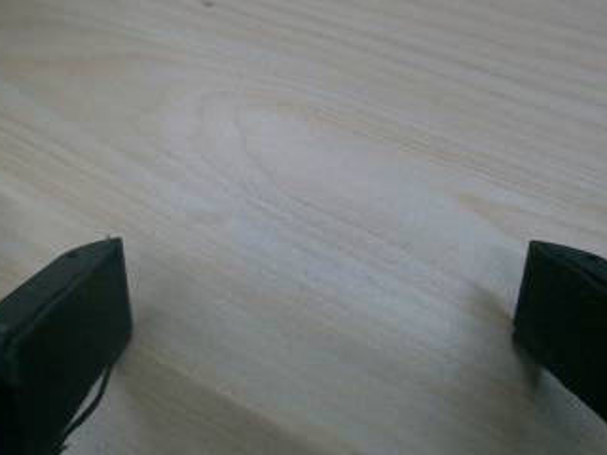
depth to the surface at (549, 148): 12 centimetres
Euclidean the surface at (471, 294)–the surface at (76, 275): 9 centimetres
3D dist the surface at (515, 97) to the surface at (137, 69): 12 centimetres
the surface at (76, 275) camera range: 7 centimetres
